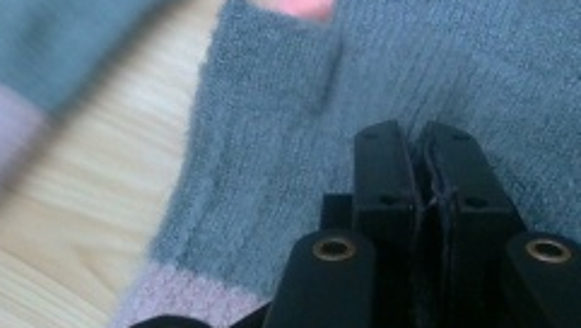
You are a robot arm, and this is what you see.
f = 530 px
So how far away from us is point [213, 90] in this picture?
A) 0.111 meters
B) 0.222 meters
A) 0.111 meters

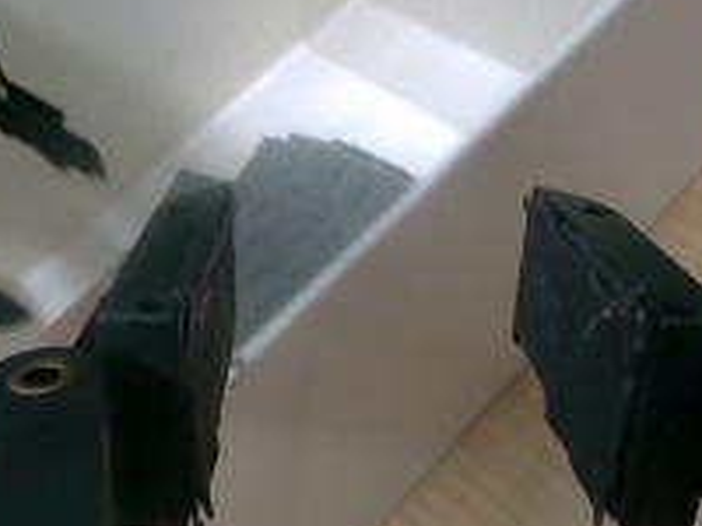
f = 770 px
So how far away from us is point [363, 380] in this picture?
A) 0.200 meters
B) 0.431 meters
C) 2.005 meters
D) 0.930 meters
A) 0.200 meters

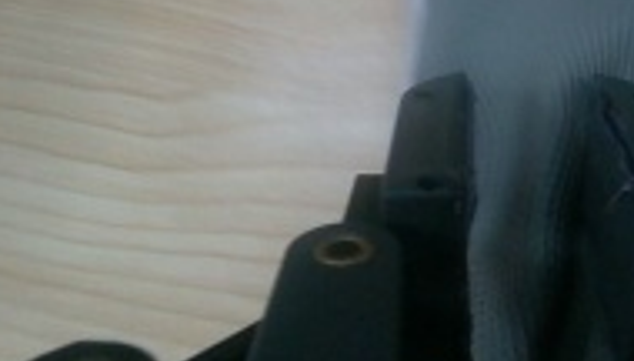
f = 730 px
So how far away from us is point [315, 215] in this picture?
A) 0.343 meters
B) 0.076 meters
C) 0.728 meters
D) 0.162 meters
D) 0.162 meters

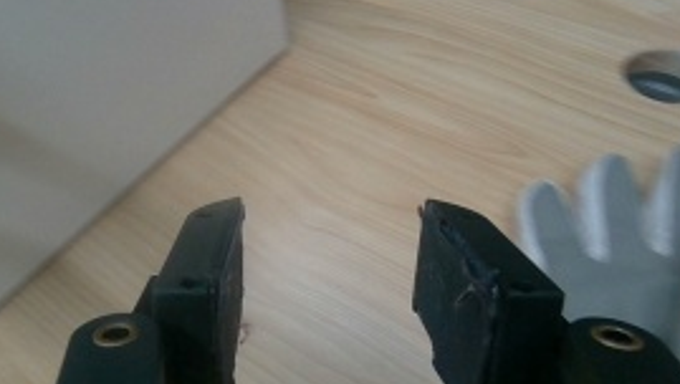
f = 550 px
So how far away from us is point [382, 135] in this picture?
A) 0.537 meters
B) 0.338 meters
B) 0.338 meters

